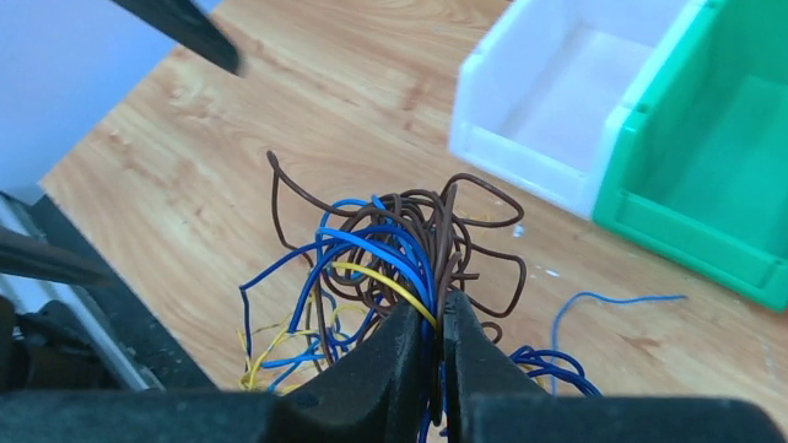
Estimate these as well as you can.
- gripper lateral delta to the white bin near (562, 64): 9.1 cm to the right
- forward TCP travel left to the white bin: 31.3 cm
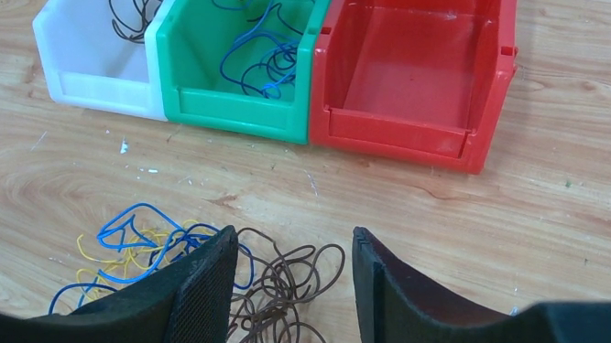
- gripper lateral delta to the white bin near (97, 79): 17.4 cm to the left
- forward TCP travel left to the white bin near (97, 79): 19.8 cm
